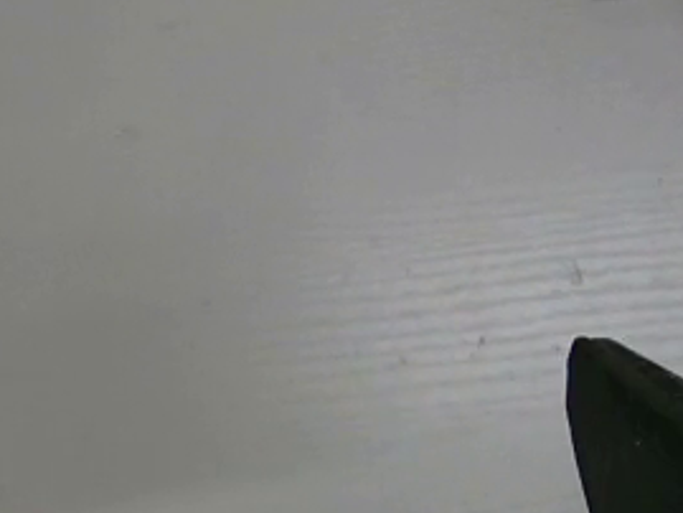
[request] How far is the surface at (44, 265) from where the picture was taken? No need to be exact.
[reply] 0.27 m
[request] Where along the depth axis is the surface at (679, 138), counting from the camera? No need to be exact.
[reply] 0.30 m
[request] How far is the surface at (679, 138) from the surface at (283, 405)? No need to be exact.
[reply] 0.14 m
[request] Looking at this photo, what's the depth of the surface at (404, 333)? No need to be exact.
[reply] 0.27 m
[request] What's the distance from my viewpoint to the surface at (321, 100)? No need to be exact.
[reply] 0.29 m
